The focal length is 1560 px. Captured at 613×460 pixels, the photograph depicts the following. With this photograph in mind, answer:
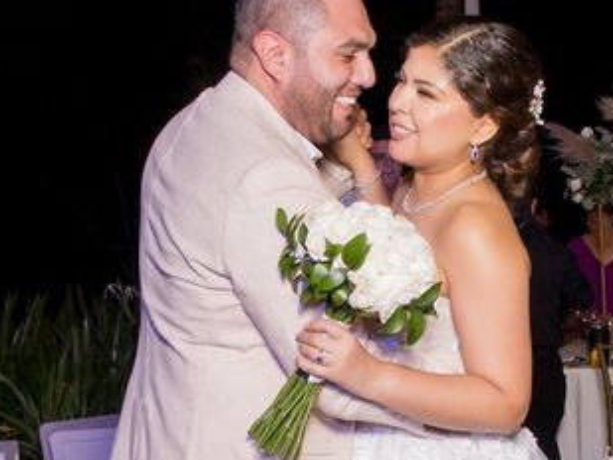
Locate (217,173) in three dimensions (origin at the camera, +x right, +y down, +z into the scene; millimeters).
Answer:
(-148, -93, 2620)

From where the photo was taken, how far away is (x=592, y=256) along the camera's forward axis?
8.18 m

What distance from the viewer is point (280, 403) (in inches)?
101

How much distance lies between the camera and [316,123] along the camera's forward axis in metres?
2.75

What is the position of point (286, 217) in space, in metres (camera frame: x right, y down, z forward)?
(-0.03, -0.02, 2.53)

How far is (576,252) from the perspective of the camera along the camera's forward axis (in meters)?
8.34

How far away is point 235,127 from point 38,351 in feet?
22.9

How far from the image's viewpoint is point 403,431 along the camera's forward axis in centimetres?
294

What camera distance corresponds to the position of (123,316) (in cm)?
989

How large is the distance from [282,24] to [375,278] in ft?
1.66

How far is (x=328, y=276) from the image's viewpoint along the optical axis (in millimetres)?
2474

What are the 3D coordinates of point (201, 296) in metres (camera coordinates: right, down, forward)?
(-0.18, 0.11, 2.66)

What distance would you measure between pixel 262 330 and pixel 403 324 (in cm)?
24

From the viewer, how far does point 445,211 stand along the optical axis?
2.98 meters

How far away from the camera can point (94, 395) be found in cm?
928

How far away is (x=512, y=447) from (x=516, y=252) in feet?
1.42
